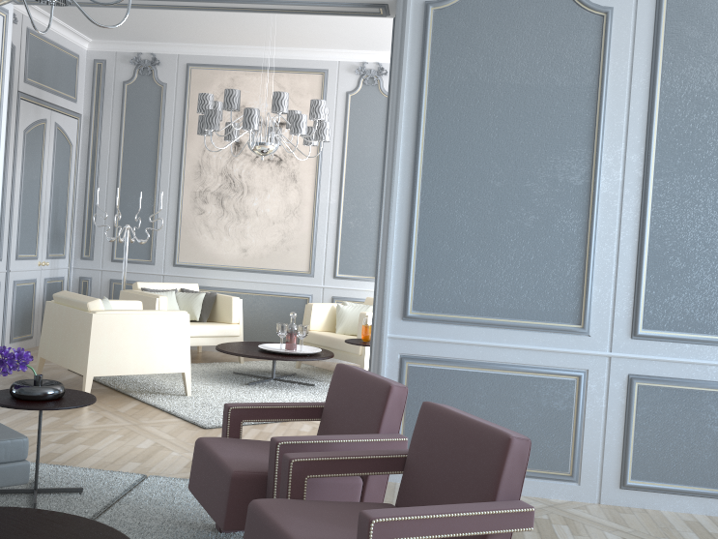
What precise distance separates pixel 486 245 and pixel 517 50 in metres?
0.88

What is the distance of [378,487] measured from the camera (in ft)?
9.18

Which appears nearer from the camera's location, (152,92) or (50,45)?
(50,45)

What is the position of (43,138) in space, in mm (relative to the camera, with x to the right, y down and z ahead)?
(-2637, -1089, 7012)

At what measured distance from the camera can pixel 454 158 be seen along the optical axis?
387cm

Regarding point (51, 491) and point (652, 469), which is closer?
point (51, 491)

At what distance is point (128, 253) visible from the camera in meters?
7.23

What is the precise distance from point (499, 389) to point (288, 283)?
3975 mm

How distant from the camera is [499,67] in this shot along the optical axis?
12.6 feet

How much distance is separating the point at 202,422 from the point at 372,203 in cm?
328

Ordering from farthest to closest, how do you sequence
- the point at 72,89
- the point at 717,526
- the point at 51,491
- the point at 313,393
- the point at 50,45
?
1. the point at 72,89
2. the point at 50,45
3. the point at 313,393
4. the point at 717,526
5. the point at 51,491

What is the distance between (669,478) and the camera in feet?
12.6

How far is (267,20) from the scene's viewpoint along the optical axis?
6600 mm

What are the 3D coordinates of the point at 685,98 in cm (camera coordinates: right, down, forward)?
(142, -74, 378)

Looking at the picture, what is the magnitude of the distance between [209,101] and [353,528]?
440cm

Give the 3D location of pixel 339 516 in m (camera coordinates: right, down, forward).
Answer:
(-0.05, 0.65, 2.28)

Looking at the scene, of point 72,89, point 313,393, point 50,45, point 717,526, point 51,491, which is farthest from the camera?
point 72,89

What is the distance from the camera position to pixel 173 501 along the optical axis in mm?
3343

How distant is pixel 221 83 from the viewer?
7.64m

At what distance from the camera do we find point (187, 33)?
23.5ft

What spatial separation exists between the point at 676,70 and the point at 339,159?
4.09m

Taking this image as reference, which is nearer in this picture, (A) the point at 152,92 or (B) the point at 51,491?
(B) the point at 51,491

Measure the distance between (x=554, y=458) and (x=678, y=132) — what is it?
153cm
